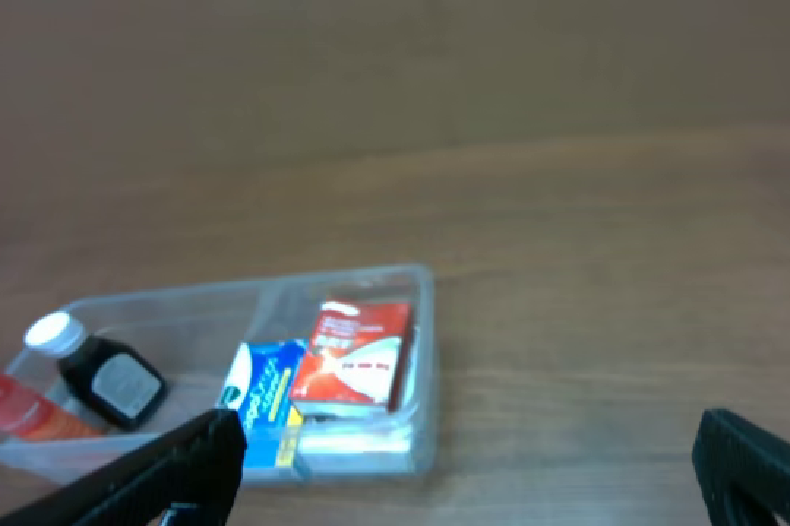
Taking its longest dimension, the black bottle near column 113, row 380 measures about 116 mm.
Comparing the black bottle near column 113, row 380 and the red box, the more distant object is the black bottle.
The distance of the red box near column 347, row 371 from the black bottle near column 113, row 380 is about 211 mm.
